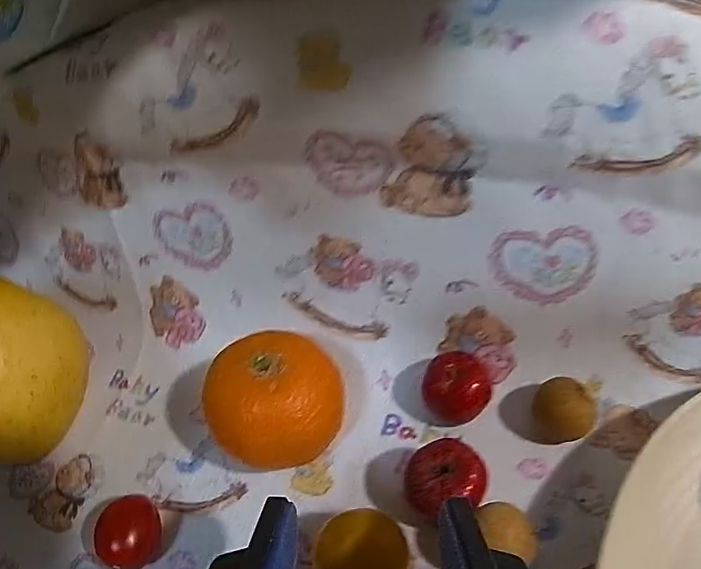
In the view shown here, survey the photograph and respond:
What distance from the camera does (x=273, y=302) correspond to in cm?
20.5

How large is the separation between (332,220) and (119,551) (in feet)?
0.440

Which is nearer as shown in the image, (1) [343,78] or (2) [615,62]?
(2) [615,62]

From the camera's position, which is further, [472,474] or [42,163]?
[42,163]

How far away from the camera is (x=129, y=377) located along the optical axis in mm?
219

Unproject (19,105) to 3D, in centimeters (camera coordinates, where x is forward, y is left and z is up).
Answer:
(17.4, 14.0, 8.4)

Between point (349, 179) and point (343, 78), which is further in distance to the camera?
point (349, 179)

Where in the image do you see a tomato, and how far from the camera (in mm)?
(127, 532), 141 mm

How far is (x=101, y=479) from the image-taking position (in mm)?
177

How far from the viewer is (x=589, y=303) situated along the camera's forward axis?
0.164 meters

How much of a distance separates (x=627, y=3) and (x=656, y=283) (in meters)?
0.093

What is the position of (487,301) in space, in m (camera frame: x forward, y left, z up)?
(0.177, -0.049, -0.005)

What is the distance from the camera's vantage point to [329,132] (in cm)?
15.2

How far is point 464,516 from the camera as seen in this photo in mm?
101

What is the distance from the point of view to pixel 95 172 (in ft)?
0.612

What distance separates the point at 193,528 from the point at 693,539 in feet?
0.570

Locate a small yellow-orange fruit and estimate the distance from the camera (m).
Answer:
(362, 557), 0.105 m

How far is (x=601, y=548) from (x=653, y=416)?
0.080m

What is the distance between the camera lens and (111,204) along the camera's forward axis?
0.644ft
